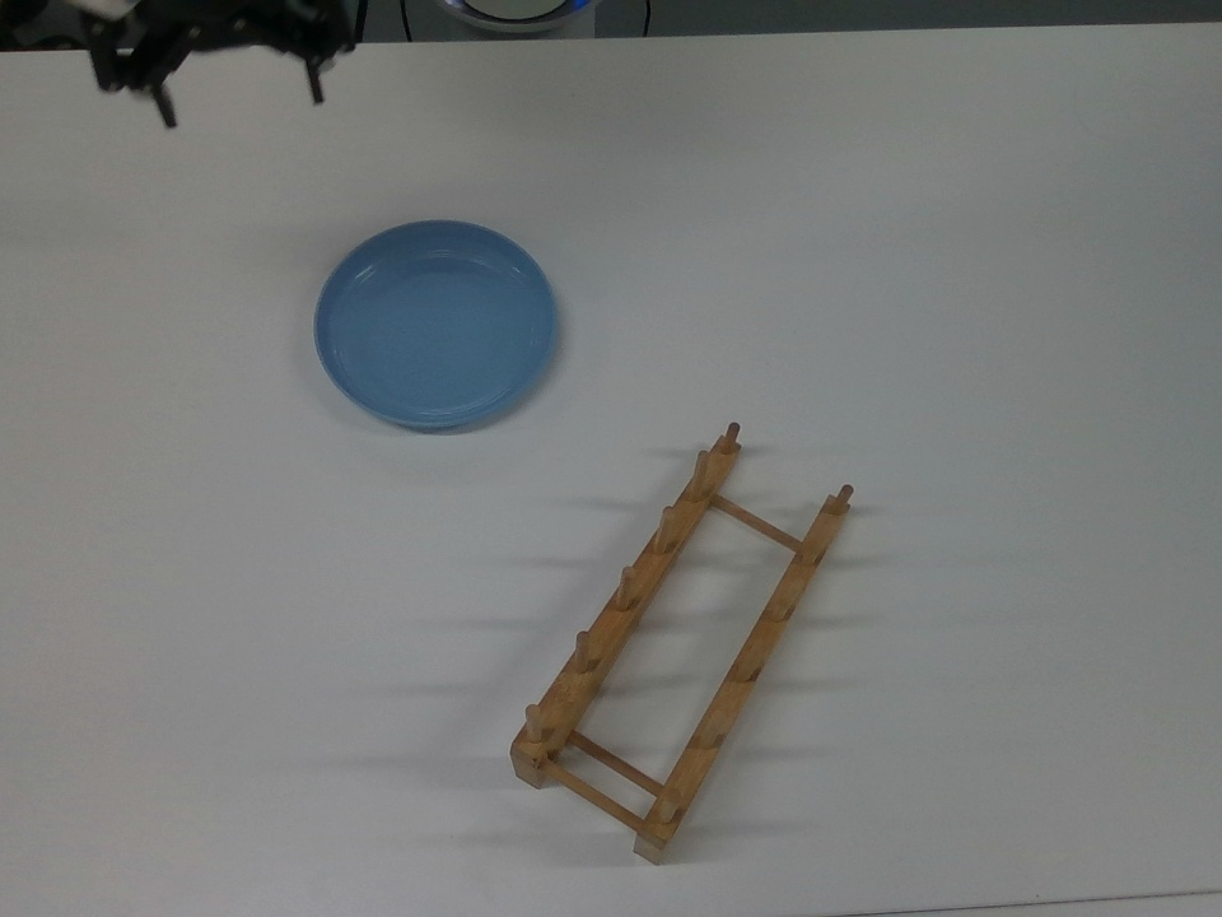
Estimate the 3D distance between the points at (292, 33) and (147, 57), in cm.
9.0
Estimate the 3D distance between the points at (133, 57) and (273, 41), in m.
0.088
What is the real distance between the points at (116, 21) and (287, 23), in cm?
9.5
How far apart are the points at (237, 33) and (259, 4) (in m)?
0.021
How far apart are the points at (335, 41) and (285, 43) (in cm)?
3.1
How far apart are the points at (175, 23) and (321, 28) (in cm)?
9.0
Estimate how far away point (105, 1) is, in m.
0.535
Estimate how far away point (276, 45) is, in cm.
67.5
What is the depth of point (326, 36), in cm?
69.8
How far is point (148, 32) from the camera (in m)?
0.673
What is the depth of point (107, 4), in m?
0.536
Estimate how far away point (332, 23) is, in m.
0.678
